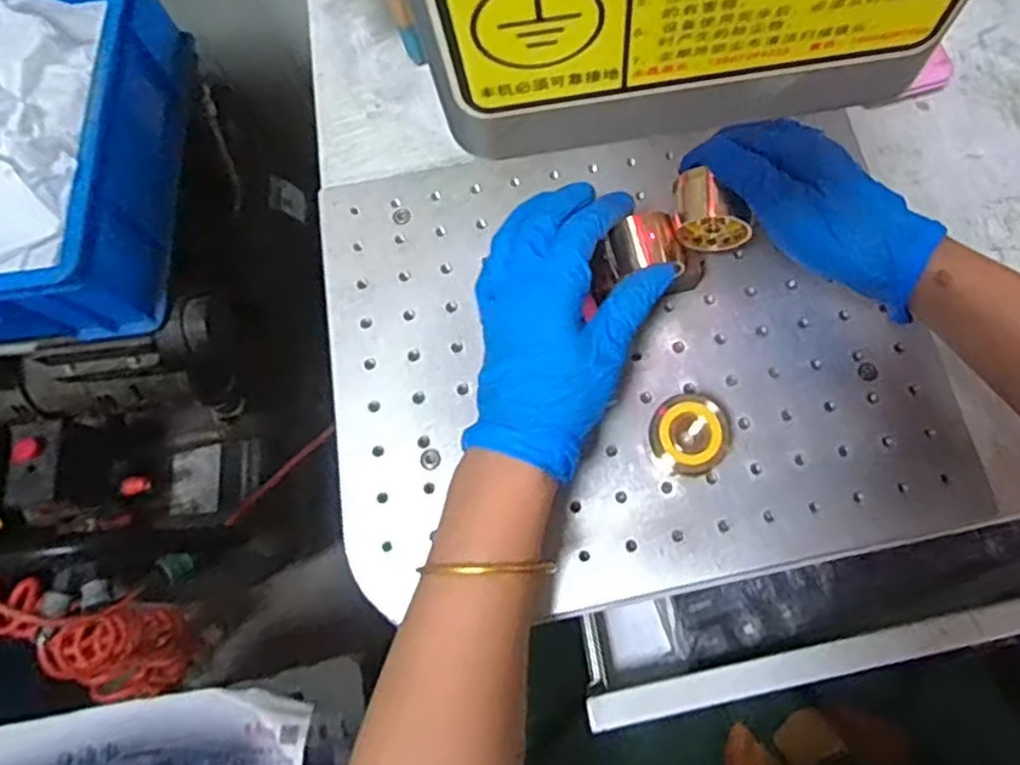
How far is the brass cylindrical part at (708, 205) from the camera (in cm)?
38.5
